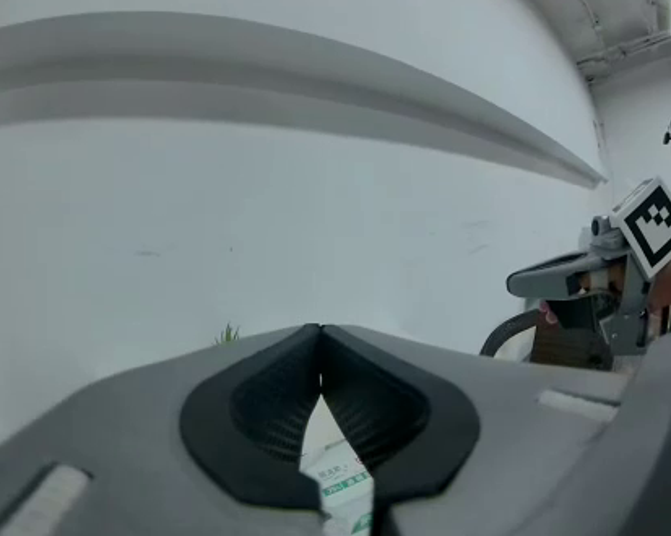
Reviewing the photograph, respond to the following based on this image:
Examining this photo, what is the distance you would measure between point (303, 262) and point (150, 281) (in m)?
0.35

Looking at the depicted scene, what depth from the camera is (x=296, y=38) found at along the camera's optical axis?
0.36 m

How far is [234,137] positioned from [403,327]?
727 millimetres

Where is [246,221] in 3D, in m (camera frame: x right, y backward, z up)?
(-0.201, -0.521, 0.099)

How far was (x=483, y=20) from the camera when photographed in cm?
63.8

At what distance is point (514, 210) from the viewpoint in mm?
1071

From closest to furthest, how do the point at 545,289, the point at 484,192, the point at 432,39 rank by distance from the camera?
the point at 545,289, the point at 432,39, the point at 484,192

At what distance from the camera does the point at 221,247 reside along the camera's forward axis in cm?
50.6

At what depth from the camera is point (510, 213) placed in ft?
3.46

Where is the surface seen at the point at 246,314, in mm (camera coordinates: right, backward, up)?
(-203, -555, -112)

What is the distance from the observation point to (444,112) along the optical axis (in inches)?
30.17

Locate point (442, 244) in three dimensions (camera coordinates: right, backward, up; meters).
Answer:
(0.373, -0.823, 0.072)

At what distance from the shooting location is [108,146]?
13.87 inches

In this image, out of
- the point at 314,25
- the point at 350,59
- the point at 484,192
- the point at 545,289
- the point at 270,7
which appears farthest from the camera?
the point at 484,192

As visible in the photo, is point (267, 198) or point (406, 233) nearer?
point (267, 198)

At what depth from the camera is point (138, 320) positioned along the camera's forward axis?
0.45 metres

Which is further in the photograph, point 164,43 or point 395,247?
point 395,247

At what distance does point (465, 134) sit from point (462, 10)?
51.8 cm

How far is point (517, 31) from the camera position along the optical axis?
2.703 ft

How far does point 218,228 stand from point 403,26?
719mm

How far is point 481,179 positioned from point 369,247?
2.113 ft

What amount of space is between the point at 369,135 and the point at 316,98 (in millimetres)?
189
